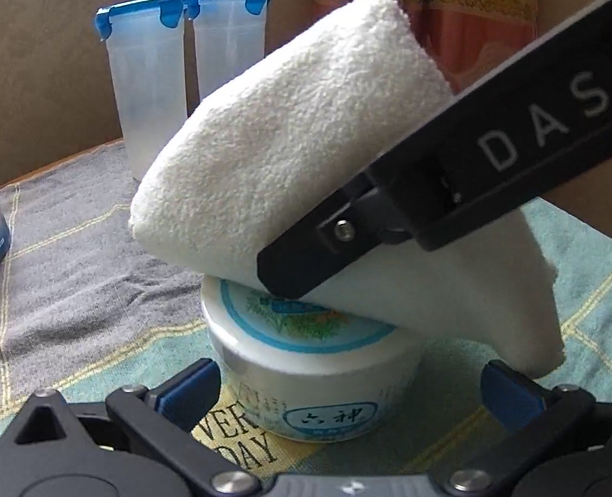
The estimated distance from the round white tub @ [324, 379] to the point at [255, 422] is 58mm.
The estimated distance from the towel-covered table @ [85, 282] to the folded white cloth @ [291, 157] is 207mm.
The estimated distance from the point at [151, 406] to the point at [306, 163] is 80mm.
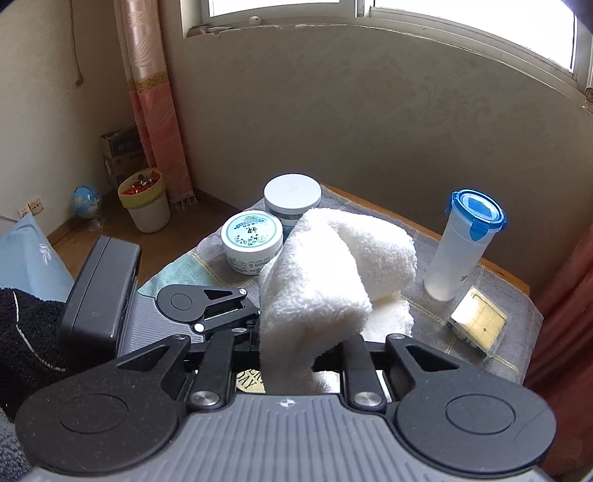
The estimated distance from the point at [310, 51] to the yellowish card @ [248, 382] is 789mm.
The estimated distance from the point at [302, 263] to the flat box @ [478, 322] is 369mm.
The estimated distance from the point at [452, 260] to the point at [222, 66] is 980mm.
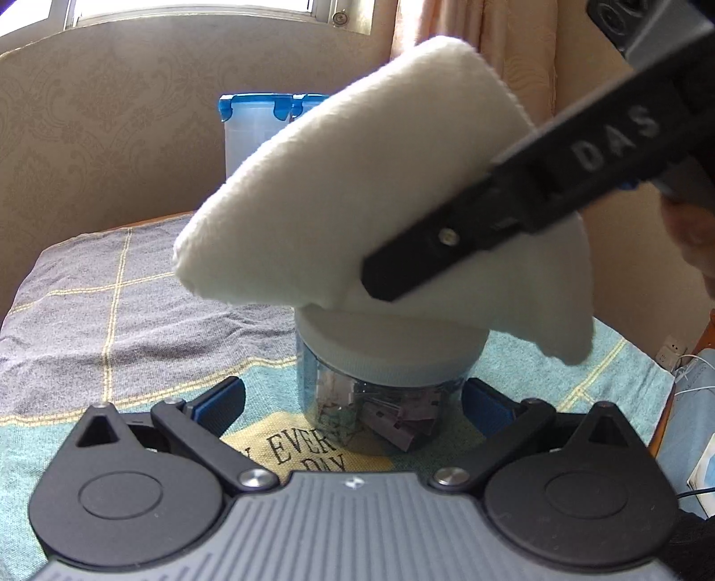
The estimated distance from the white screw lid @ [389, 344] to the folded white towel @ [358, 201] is 52mm.
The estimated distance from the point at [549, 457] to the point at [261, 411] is 154mm.
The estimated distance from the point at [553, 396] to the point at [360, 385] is 166mm.
